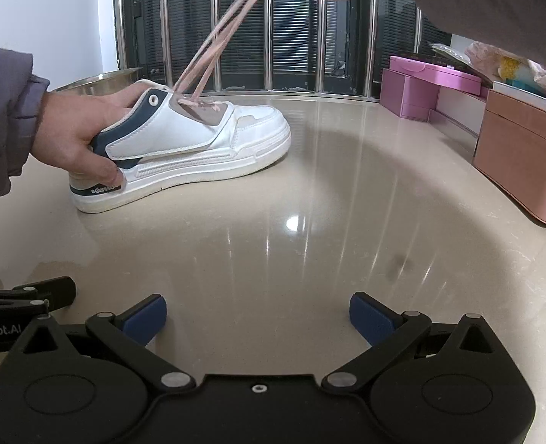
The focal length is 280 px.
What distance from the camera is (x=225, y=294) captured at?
0.163 m

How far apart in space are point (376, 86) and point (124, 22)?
69.5 centimetres

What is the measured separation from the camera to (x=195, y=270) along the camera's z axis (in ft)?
0.587

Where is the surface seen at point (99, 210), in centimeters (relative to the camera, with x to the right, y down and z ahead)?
(-16.1, -1.3, 23.1)

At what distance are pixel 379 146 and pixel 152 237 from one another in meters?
0.327

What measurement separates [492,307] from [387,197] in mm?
146

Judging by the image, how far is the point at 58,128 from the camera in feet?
0.534

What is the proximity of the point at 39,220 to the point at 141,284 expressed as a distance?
0.173 metres

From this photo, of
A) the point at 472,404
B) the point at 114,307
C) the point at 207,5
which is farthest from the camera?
the point at 207,5

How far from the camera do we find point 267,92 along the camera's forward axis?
654 millimetres

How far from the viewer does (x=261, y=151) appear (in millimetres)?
283

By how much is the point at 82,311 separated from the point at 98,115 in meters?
0.152

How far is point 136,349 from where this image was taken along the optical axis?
60mm

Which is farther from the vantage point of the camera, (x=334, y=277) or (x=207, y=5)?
(x=207, y=5)

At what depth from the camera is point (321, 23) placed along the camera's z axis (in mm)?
557

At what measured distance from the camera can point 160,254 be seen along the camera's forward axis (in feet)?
0.627

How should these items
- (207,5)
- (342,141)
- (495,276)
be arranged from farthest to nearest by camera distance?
(207,5)
(342,141)
(495,276)

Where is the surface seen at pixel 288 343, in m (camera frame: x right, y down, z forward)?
(0.008, 0.063, 0.137)

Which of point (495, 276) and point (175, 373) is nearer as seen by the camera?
point (175, 373)

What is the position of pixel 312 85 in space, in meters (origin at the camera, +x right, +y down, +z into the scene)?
(0.105, -0.353, 0.675)

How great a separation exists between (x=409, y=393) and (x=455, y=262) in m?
0.183

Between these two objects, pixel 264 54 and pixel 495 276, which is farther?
pixel 264 54

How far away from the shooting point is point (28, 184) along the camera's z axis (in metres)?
0.296
